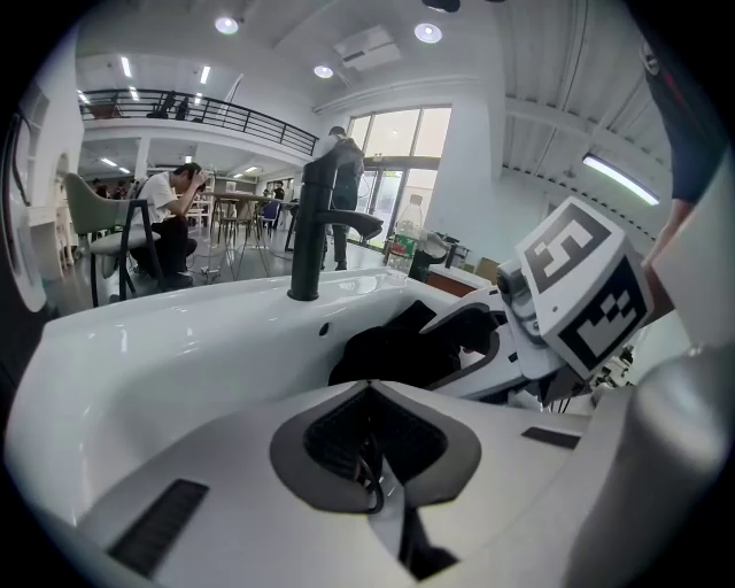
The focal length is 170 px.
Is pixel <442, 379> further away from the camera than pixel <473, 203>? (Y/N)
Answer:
N
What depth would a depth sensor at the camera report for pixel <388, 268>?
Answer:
47.5 centimetres, roughly.
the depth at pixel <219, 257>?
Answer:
I'd estimate 158.1 centimetres.
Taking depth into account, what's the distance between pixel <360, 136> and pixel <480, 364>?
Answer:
They're about 604.4 centimetres apart.
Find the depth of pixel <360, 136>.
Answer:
Pixel <360, 136> sits about 394.5 centimetres away.
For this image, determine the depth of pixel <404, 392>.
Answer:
Approximately 8.8 centimetres.
